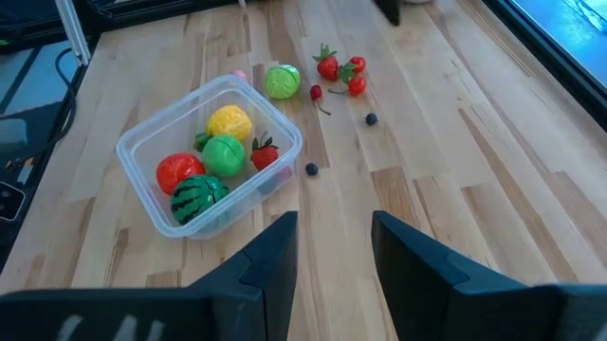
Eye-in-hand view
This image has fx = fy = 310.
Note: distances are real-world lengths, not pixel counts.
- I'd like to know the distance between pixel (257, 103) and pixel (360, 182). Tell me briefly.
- Somewhere around 164 millimeters.
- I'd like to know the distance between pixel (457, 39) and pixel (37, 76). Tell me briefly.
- Somewhere around 759 millimeters.
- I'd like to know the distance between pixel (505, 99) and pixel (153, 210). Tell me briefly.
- Somewhere around 444 millimeters.
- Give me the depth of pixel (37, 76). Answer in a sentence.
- The camera is 582 millimeters from pixel (37, 76).
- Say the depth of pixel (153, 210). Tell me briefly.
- Around 296 millimeters.
